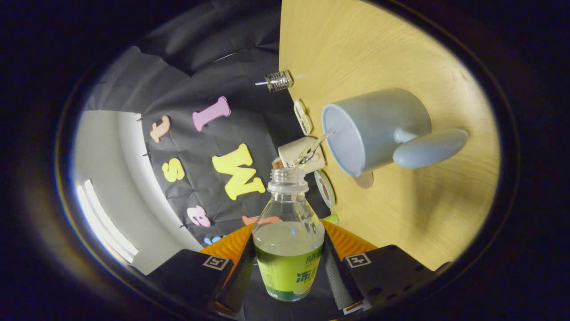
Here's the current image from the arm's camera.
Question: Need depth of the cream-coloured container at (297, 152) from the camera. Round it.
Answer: I'd estimate 0.48 m.

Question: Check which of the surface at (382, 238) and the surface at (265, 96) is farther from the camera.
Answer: The more distant is the surface at (265, 96).

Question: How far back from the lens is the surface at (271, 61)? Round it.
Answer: 0.65 m or so.

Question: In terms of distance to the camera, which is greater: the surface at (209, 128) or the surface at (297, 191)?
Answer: Farther: the surface at (209, 128)

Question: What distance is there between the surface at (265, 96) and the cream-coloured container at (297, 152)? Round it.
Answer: roughly 0.48 m

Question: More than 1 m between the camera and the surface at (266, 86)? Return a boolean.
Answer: False

